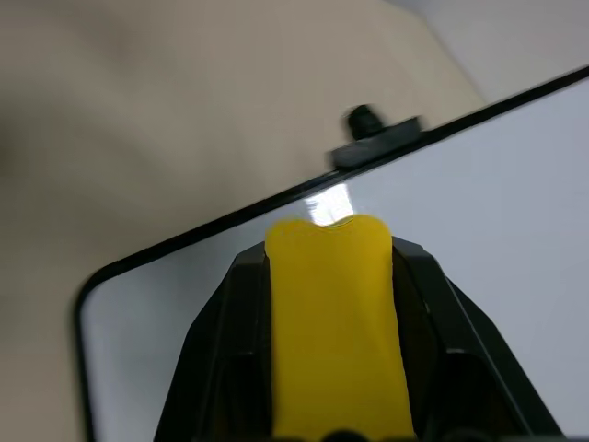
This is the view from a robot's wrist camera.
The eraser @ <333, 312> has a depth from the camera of eight centimetres.
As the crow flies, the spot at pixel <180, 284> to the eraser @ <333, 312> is five centimetres.
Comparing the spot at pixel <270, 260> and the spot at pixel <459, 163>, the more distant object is the spot at pixel <459, 163>.
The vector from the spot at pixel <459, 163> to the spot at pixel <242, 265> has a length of eight centimetres.
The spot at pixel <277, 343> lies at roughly seven centimetres from the camera.
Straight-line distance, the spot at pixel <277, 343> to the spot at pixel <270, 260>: two centimetres.
